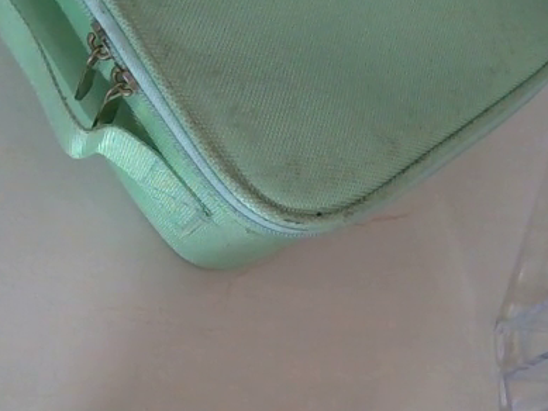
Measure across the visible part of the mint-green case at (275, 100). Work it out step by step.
Actual size ≈ 21.5 cm
Endpoints: (40, 100), (526, 100)
Size in the image = 526 - 40 = 486 px
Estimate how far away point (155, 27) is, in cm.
19.1
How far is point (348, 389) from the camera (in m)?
0.29
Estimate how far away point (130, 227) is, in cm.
26.5
